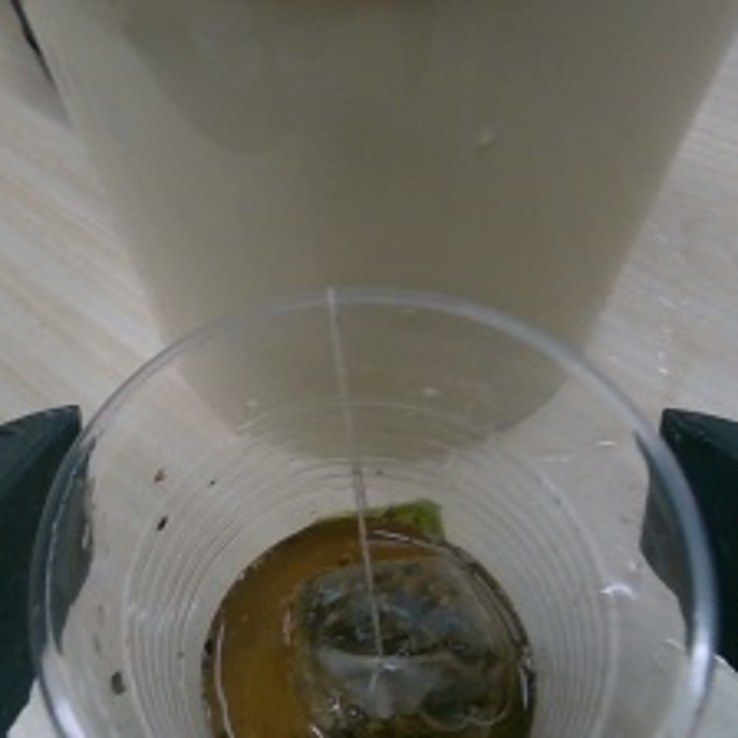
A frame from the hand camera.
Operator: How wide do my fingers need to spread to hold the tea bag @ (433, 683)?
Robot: 3.0 centimetres or so.
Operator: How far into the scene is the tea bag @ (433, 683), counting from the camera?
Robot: Its depth is about 11.6 centimetres.
